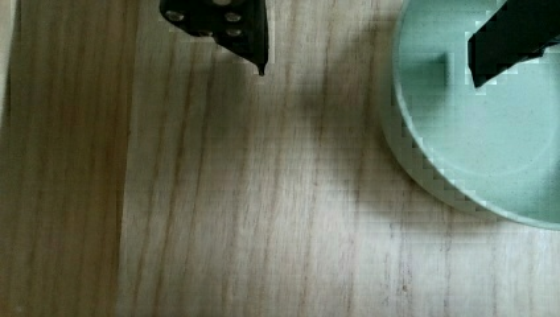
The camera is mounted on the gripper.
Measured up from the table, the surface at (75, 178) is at 42 mm.
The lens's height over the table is 190 mm.
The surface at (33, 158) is 67 mm above the table.
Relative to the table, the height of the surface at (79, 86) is 45 mm.
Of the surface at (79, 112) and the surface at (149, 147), the surface at (79, 112) is higher.
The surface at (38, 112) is 67 mm above the table.
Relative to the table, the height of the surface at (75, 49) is 50 mm.
